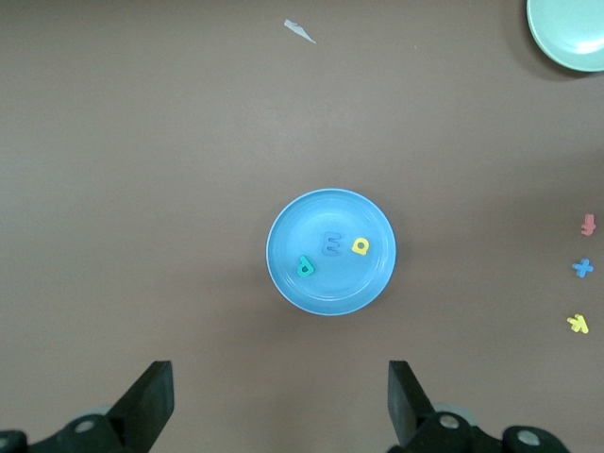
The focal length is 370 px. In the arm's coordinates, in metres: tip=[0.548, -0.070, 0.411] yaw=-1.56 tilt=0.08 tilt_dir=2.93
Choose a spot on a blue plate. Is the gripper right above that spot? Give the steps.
Blue plate: pixel (330, 244)
Going straight down, the gripper lands at: (302, 228)
Error right in the image ~ 0.043 m
Error up in the image ~ -0.027 m
Image right, in the arm's axes = (cos(yaw), sin(yaw)) = (cos(-1.56), sin(-1.56)) = (0.011, -1.000)
Image up, in the arm's axes = (-sin(yaw), cos(yaw)) = (1.000, 0.011)
Move = error right * image right + error up * image up = 0.043 * (0.011, -1.000) + (-0.027) * (1.000, 0.011) = (-0.027, -0.043) m
Target = tip + move = (0.548, -0.070) + (-0.027, -0.043) = (0.521, -0.113) m
Length of the move = sqrt((-0.027)**2 + (-0.043)**2) = 0.051 m
Lined up (within 0.02 m)? 0.051 >= 0.02, so no
